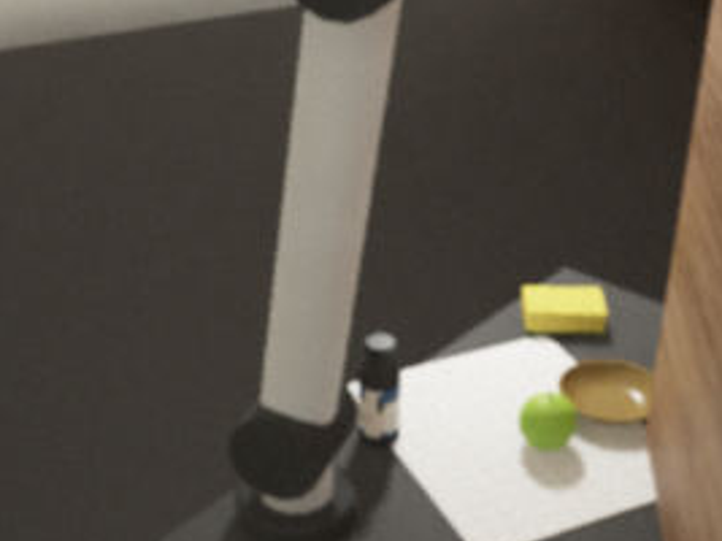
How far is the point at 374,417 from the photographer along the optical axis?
1292mm

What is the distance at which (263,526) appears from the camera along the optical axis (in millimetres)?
1154

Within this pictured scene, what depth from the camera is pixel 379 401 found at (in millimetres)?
1281

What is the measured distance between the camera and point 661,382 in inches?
48.79

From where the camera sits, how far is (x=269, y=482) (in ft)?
3.727

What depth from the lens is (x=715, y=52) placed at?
1.062 m
